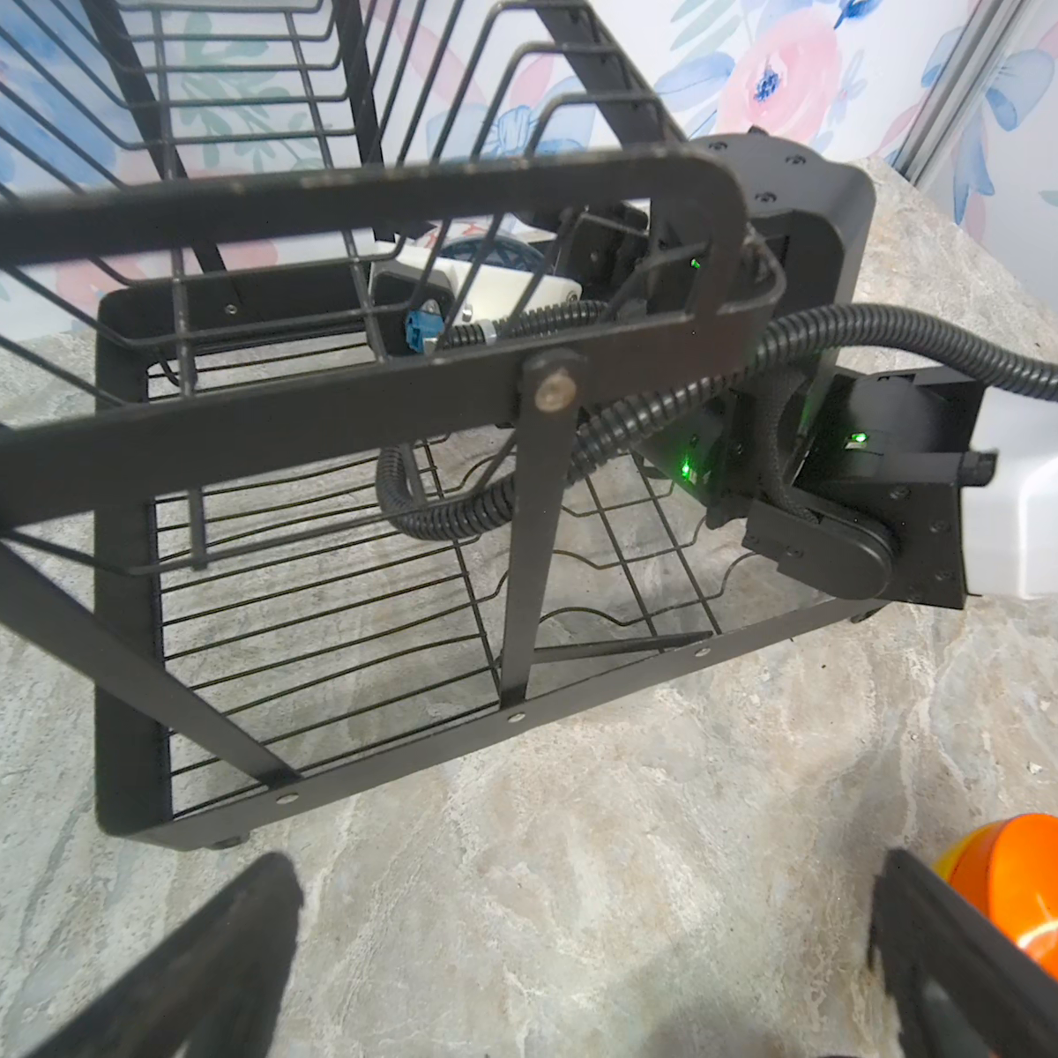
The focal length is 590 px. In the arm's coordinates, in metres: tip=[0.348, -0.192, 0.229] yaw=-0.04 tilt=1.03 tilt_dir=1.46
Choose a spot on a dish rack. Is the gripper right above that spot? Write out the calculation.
Dish rack: pixel (250, 692)
Going straight down, the gripper lands at: (522, 923)
Error right in the picture ≈ -0.144 m
Error up in the picture ≈ 0.095 m
Picture right, in the arm's axes = (cos(yaw), sin(yaw)) = (cos(-0.04), sin(-0.04)) = (0.999, -0.040)
Picture up, in the arm's axes = (-sin(yaw), cos(yaw)) = (0.040, 0.999)
Move = error right × picture right + error up × picture up = -0.144 × (0.999, -0.040) + 0.095 × (0.040, 0.999) = (-0.140, 0.101) m
Target = tip + move = (0.348, -0.192) + (-0.140, 0.101) = (0.208, -0.091) m
Distance to move = √((-0.140)² + 0.101²) = 0.173 m
Lined up (within 0.02 m)? 0.173 ≥ 0.02, so no
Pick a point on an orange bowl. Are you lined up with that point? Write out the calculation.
Orange bowl: pixel (1038, 875)
Going straight down, the gripper lands at: (522, 923)
Error right in the picture ≈ 0.233 m
Error up in the picture ≈ 0.015 m
Picture right, in the arm's axes = (cos(yaw), sin(yaw)) = (cos(-0.04), sin(-0.04)) = (0.999, -0.040)
Picture up, in the arm's axes = (-sin(yaw), cos(yaw)) = (0.040, 0.999)
Move = error right × picture right + error up × picture up = 0.233 × (0.999, -0.040) + 0.015 × (0.040, 0.999) = (0.233, 0.006) m
Target = tip + move = (0.348, -0.192) + (0.233, 0.006) = (0.581, -0.186) m
Distance to move = √(0.233² + 0.006²) = 0.233 m
Lined up (within 0.02 m)? 0.233 ≥ 0.02, so no
